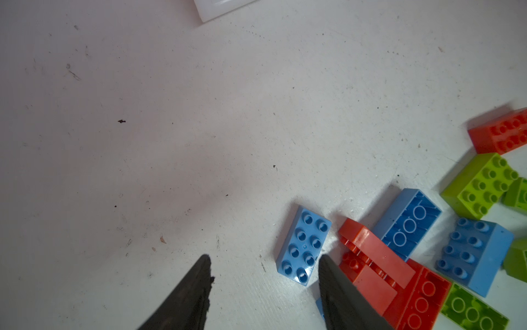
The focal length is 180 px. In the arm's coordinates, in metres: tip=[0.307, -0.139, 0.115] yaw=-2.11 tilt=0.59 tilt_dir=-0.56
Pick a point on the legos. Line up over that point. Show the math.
Legos: pixel (303, 245)
Where the gripper would land: (262, 224)
Gap right in the picture ≈ 0.041 m
Gap up in the picture ≈ -0.016 m
Picture right, in the arm's axes = (cos(yaw), sin(yaw)) = (cos(-2.11), sin(-2.11)) = (-0.513, -0.858)
Picture up, in the arm's axes = (-sin(yaw), cos(yaw)) = (0.858, -0.513)
Move = gap right × picture right + gap up × picture up = 0.041 × (-0.513, -0.858) + (-0.016) × (0.858, -0.513) = (-0.035, -0.027) m
New position = tip + move = (0.307, -0.139) + (-0.035, -0.027) = (0.272, -0.166) m
Distance to move = √((-0.035)² + (-0.027)²) = 0.044 m
Lined up before the move (within 0.02 m)? 0.044 ≥ 0.02, so no
